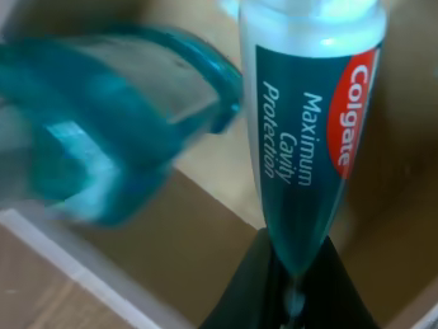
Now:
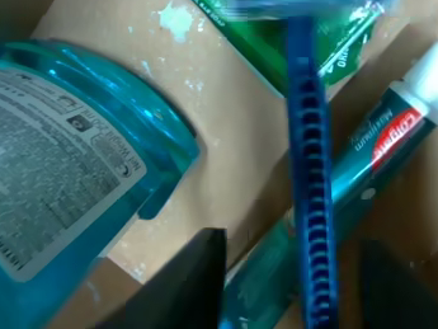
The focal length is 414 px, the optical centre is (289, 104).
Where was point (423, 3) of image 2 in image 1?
out of view
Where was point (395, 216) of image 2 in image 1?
[390, 138]
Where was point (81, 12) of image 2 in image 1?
[168, 4]
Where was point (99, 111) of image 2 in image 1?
[188, 60]
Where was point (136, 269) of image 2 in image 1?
[207, 186]
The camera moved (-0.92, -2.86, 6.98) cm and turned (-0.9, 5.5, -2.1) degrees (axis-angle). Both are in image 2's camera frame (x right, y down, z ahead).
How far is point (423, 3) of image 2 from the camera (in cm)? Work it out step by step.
Match in image 1: out of view, so can't triangulate
Depth ≈ 14.9 cm
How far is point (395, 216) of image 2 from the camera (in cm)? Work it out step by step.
Match in image 1: (390, 138)
Lens distortion: small
Without the rotation = (390, 138) rotated by (0.9, -5.5, 2.1) degrees = (347, 134)
Shift in y = 134 - 216 = -82 px
Pixels from centre = 134 - 104 = 30 px
Depth = (focal length * move down - pixels from centre * move ahead) / shift = (414 * (-2.86) - 30 * 6.98) / (-82) = (-1184.04 - 209.4) / (-82) = -1393.44 / (-82) = 17.0 cm
